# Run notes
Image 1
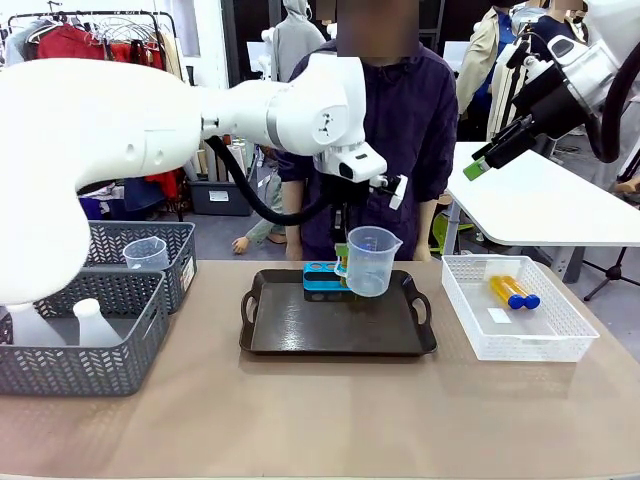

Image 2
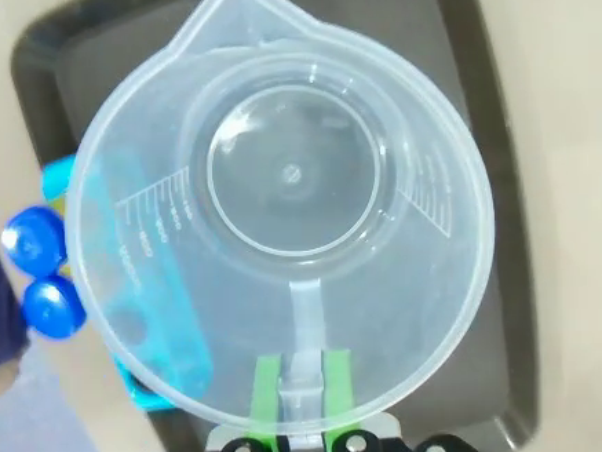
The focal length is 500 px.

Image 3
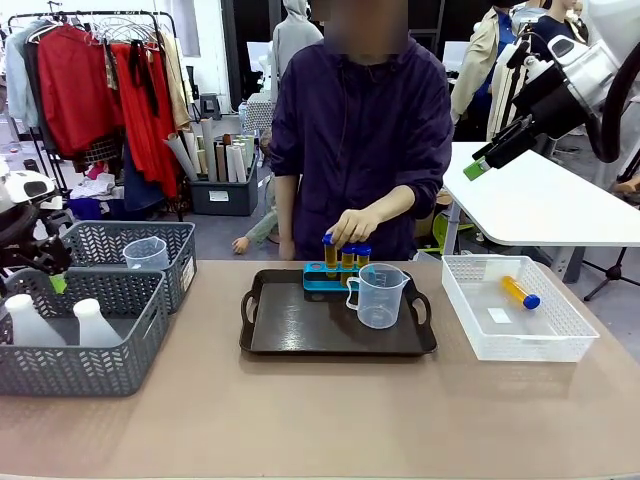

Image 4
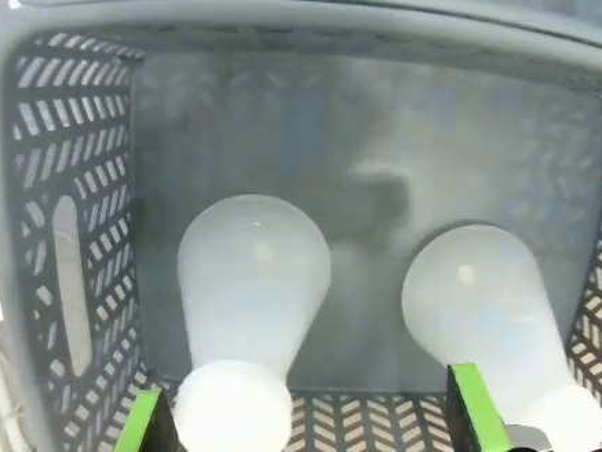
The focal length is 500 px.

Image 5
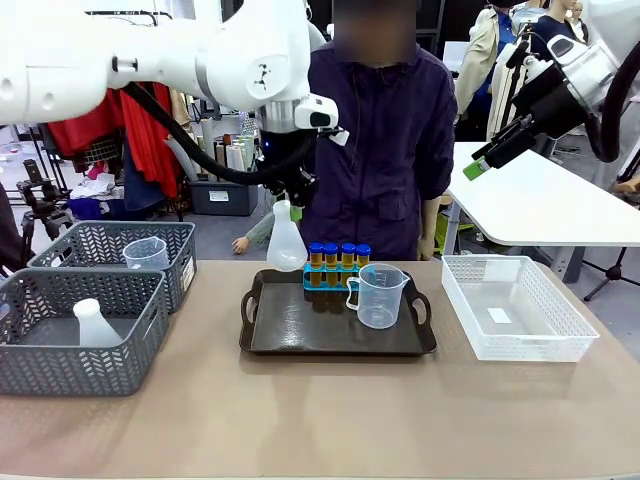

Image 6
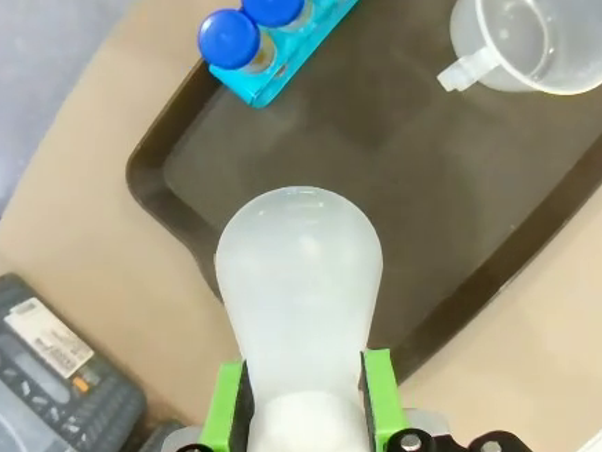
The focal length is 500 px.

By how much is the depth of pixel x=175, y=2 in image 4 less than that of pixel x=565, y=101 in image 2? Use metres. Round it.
0.16 m
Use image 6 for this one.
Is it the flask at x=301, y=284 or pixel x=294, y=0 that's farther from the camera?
pixel x=294, y=0
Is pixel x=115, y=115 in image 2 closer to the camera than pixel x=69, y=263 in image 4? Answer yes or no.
yes
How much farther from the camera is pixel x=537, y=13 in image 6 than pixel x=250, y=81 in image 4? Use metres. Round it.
0.09 m
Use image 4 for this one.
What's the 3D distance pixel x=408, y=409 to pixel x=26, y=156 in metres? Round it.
0.26 m
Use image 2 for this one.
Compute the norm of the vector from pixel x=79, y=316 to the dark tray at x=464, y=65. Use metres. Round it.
0.26 m
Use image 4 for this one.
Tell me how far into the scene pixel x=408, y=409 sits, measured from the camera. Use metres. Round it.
0.30 m
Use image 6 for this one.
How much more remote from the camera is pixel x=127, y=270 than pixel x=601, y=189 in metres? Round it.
0.07 m
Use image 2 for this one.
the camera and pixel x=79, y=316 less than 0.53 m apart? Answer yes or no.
yes
